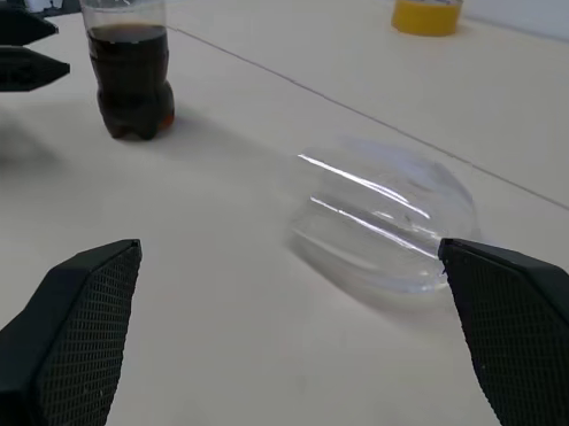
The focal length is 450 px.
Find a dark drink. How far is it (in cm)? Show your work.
Pixel: (129, 54)
Edge pixels: (126, 24), (138, 136)
Size in pixels = √((138 - 126)² + (136 - 24)²) = 113 px
True size ≈ 8.3 cm
Depth = focal length × true size / size in pixels = 450 × 8.3 / 113 = 33.1 cm
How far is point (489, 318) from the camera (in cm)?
8.4
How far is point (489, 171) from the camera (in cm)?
33.3
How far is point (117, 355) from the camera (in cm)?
8.7
